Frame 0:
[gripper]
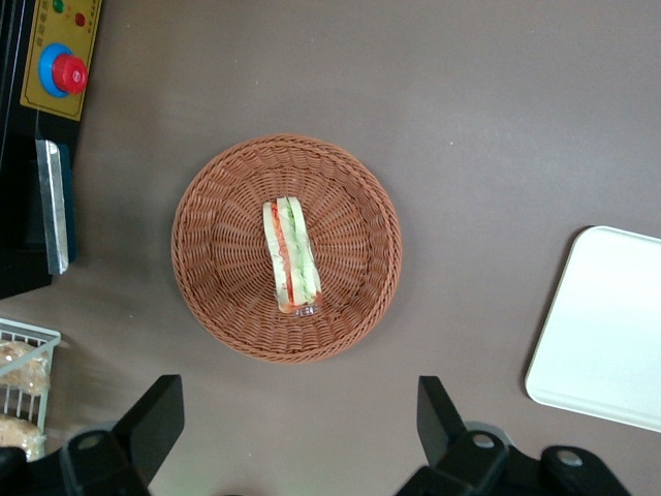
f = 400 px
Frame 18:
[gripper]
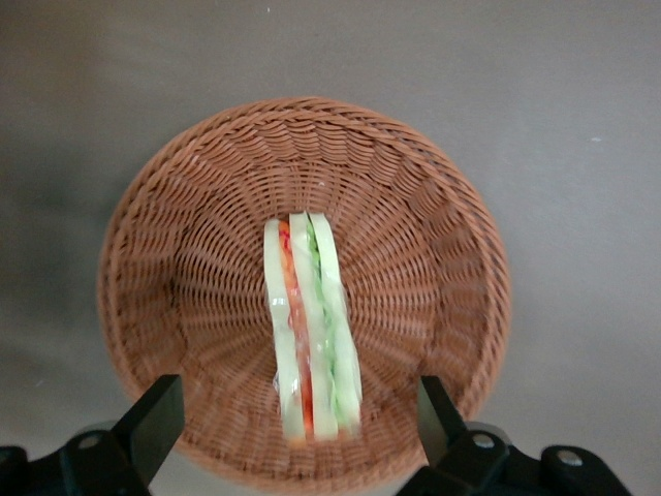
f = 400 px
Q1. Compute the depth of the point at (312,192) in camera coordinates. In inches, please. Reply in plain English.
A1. 12.2 in or so.

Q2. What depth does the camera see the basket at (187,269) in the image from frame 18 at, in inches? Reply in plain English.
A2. The basket at (187,269) in the image from frame 18 sits about 12.9 in away.

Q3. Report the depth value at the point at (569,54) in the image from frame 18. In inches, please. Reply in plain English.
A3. Roughly 11.6 in.

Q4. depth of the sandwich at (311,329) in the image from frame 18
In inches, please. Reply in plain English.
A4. Close to 9.6 in.

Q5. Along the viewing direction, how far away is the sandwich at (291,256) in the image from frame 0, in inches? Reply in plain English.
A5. Somewhere near 18.5 in.

